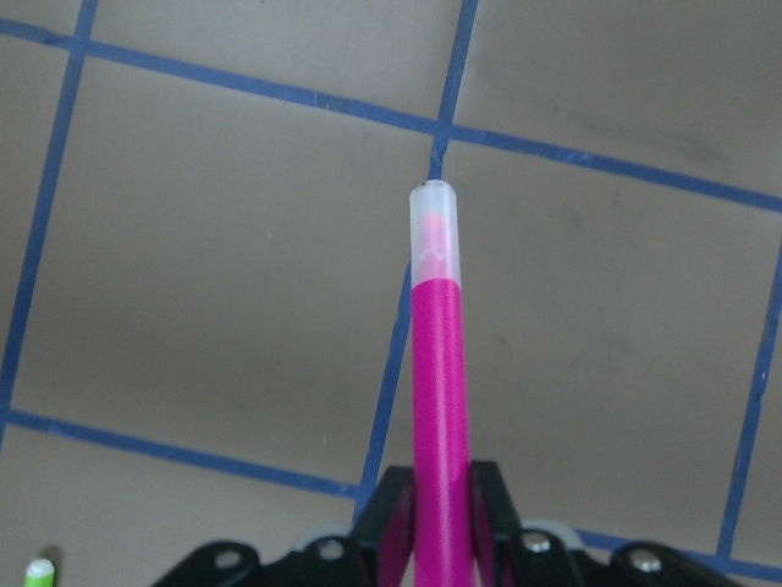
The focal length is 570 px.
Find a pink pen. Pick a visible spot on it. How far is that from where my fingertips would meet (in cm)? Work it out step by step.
Where the fingertips would meet: at (435, 498), depth ≈ 16.0 cm
Pink pen: at (441, 434), depth ≈ 14.9 cm
Ahead = object depth - fingertip depth = 14.9 - 16.0 = -1.1 cm
Right of the fingertips ≈ 0.1 cm
Down from the fingertips ≈ -2.1 cm
Straight-line distance = √(ahead² + right² + down²) = √((-1.1)² + 0.1² + (-2.1)²) = 2.4 cm
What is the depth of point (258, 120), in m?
0.367
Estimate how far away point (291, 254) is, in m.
0.367
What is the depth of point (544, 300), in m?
0.370
